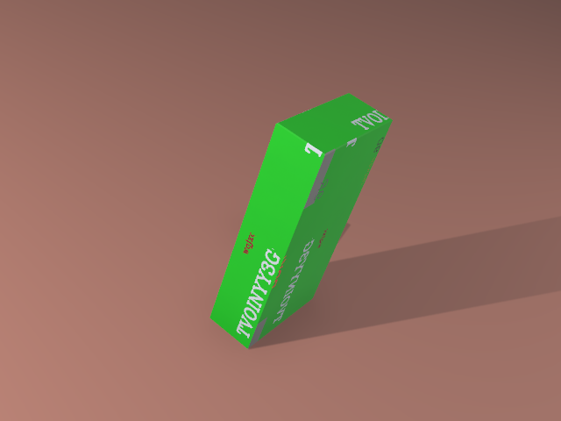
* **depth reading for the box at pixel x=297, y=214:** 472 millimeters
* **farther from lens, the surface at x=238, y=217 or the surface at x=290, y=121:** the surface at x=238, y=217
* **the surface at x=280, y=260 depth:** 495 millimeters
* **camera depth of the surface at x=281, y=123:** 458 millimeters
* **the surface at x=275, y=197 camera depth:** 478 millimeters
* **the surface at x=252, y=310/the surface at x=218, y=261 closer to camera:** the surface at x=252, y=310
